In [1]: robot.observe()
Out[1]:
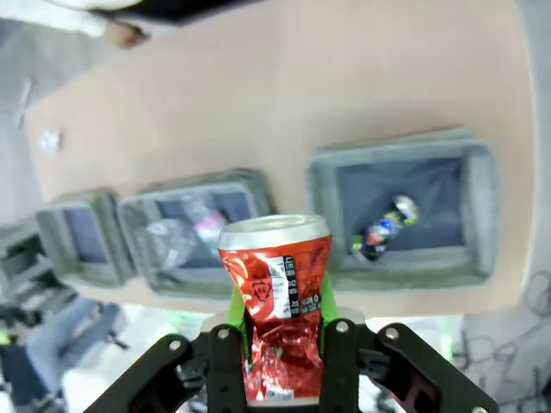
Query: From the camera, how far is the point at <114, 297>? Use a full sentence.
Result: The range from the camera to the point at <114, 297> is 31.6in.
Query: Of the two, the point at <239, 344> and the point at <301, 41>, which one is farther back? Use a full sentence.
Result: Comparing how far the point at <239, 344> and the point at <301, 41> are from the camera, the farther is the point at <301, 41>.
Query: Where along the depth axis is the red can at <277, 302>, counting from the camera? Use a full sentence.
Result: From the viewpoint of this photo, the red can at <277, 302> is 4.5in away.
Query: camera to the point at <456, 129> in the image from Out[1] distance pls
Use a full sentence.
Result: The camera's distance to the point at <456, 129> in the image from Out[1] comes out to 16.7in.
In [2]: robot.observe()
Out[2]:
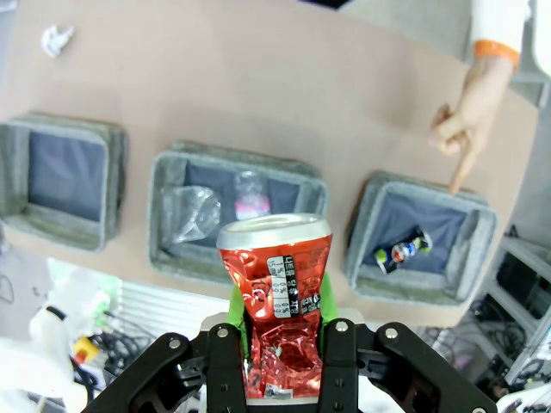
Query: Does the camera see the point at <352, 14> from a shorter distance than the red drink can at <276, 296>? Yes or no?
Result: No
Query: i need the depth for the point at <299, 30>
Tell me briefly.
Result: The point at <299, 30> appears at a camera distance of 18.6in.
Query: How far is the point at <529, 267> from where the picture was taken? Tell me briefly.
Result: The camera is separated from the point at <529, 267> by 51.3in.
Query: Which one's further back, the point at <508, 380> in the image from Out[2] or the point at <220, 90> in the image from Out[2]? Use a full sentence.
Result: Of the two, the point at <508, 380> in the image from Out[2] and the point at <220, 90> in the image from Out[2], the farther is the point at <508, 380> in the image from Out[2].
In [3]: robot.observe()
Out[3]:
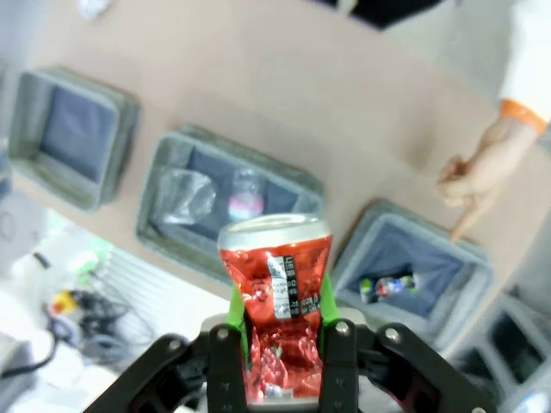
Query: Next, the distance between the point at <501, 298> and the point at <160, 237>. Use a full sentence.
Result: The distance of the point at <501, 298> from the point at <160, 237> is about 69.0in.
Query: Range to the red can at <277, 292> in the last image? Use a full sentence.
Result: The distance between the lens and the red can at <277, 292> in the last image is 4.5in.
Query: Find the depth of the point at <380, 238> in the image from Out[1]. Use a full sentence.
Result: The estimated depth of the point at <380, 238> in the image from Out[1] from the camera is 18.6in.
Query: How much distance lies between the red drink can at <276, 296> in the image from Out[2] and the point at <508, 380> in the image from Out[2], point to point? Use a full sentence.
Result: The estimated distance from the point at <508, 380> in the image from Out[2] to the red drink can at <276, 296> in the image from Out[2] is 72.3in.
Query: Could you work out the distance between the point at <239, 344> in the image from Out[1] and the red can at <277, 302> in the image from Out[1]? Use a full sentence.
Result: Measured in 3D, the distance from the point at <239, 344> in the image from Out[1] to the red can at <277, 302> in the image from Out[1] is 0.9in.
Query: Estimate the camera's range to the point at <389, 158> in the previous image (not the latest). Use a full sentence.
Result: The estimated depth of the point at <389, 158> in the previous image (not the latest) from the camera is 21.8in.
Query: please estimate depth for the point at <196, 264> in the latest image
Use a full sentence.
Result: Measured from the camera, the point at <196, 264> in the latest image is 21.9in away.
